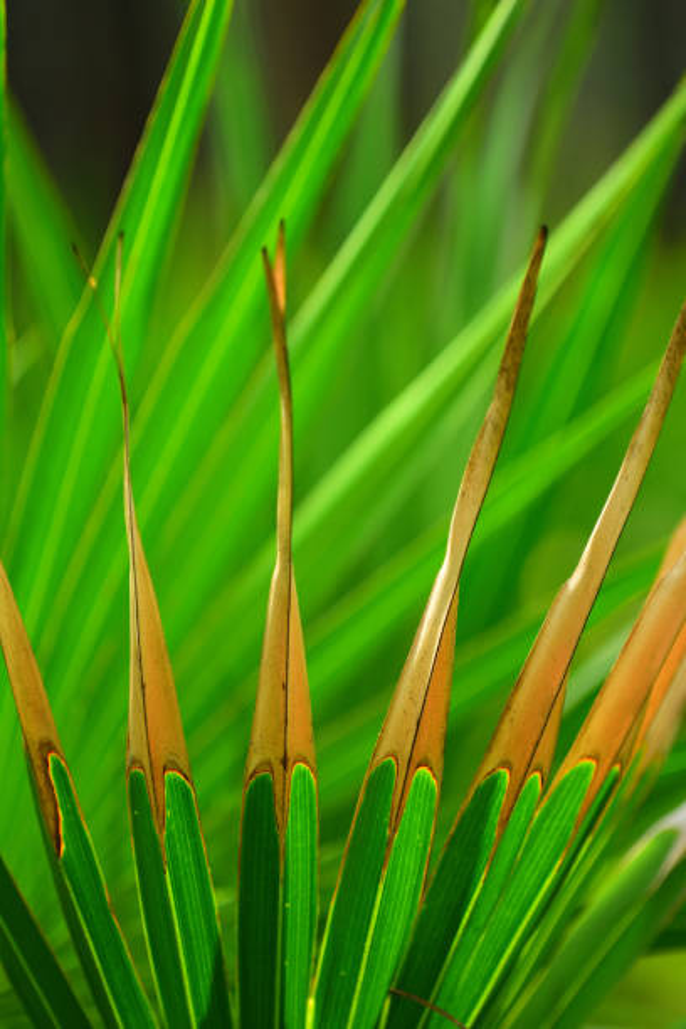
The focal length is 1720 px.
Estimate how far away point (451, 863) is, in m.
0.48
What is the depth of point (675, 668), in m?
0.46
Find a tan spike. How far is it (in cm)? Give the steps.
Pixel: (281, 627)
Opposite edges: (281, 224), (281, 834)
Apparent span = 834 - 224 = 610 px
True span: about 16.2 cm
Depth = focal length * true span / apparent span = 1720 * 16.2 / 610 = 45.7 cm
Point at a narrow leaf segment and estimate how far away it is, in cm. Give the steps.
Pixel: (409, 747)
Opposite edges: (342, 1023), (543, 229)
Apparent span = sqrt((543 - 342)^2 + (1023 - 229)^2) = 819 px
True span: about 22.5 cm
Depth = focal length * true span / apparent span = 1720 * 22.5 / 819 = 47.3 cm
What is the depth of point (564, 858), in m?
0.47
